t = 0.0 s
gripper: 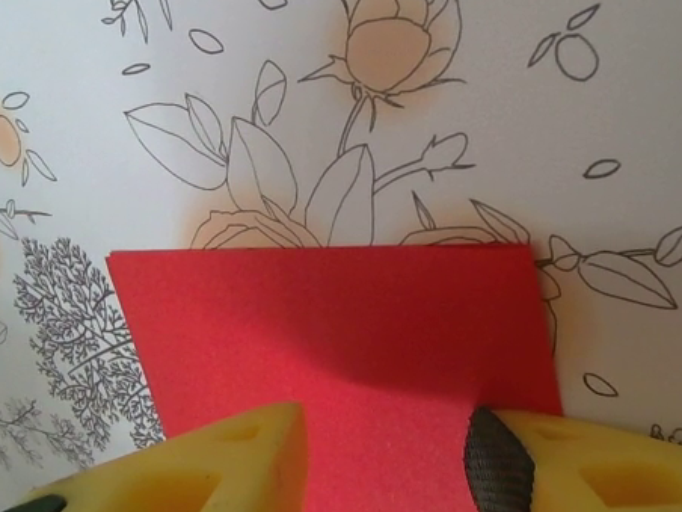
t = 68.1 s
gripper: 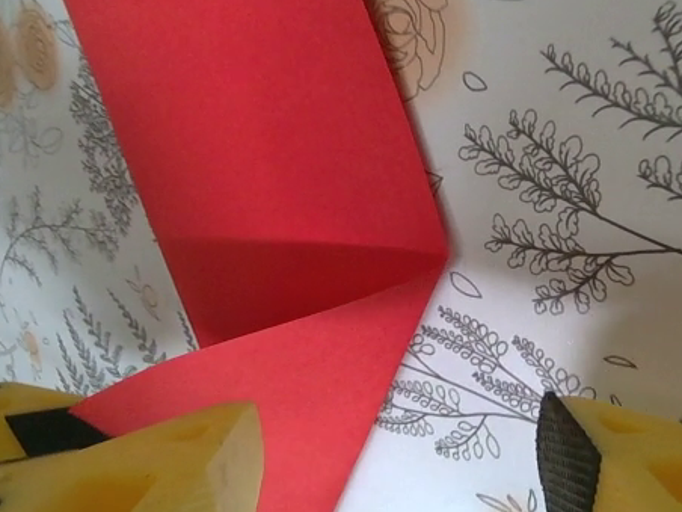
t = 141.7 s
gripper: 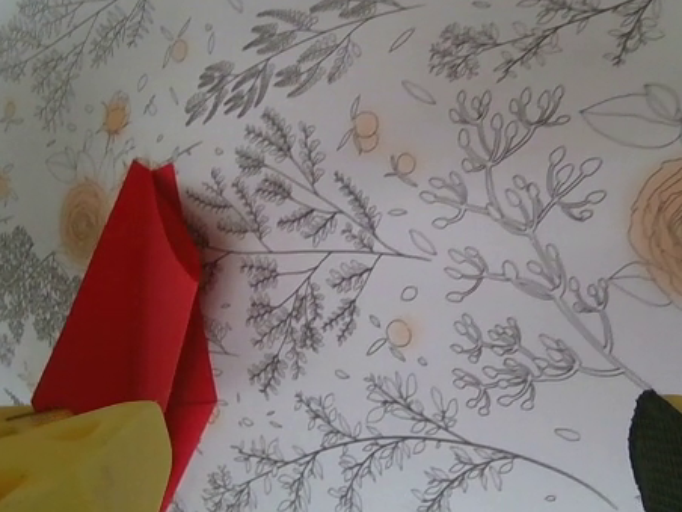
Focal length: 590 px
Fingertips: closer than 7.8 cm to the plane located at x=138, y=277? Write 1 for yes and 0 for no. 0
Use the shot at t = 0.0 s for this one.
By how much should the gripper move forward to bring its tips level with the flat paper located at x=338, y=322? Roughly 1.1 cm.
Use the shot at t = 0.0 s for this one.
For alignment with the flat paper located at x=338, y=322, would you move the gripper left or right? Left.
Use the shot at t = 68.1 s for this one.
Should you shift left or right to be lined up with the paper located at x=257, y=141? Left.
